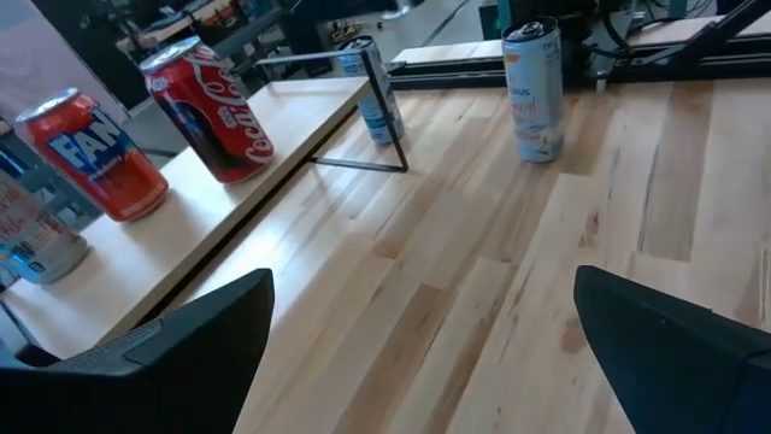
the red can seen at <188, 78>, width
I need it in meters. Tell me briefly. roughly 0.062 meters
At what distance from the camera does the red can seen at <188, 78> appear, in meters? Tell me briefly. It's roughly 0.315 meters from the lens.
